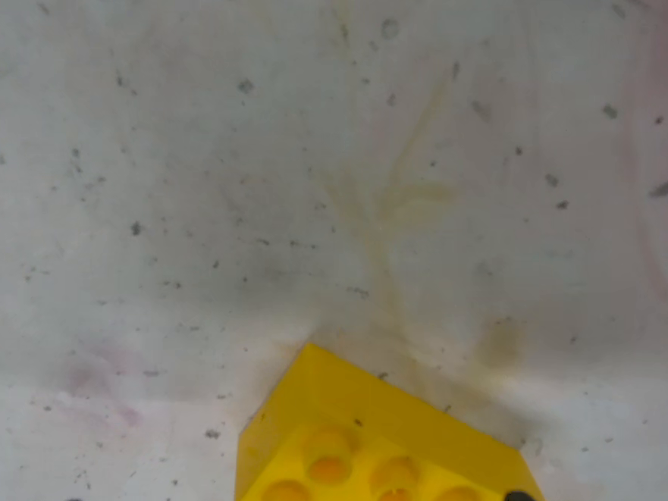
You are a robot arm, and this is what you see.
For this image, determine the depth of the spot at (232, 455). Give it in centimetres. The spot at (232, 455) sits about 12.6 cm away.
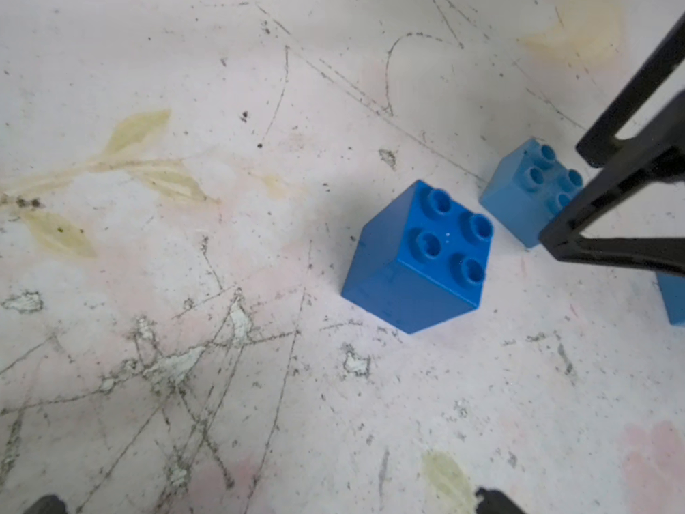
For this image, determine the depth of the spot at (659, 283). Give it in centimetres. The spot at (659, 283) sits about 26.2 cm away.
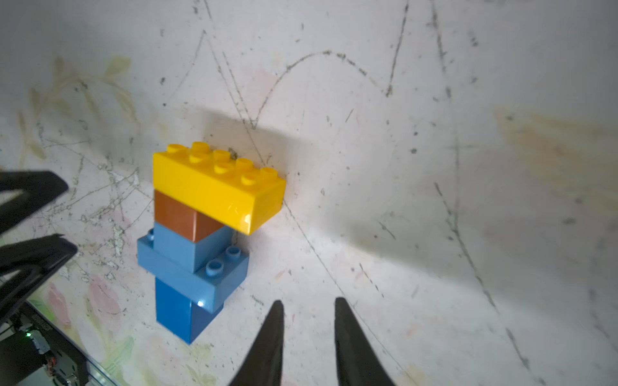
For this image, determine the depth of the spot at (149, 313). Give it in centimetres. The spot at (149, 313) sits about 21.6 cm away.
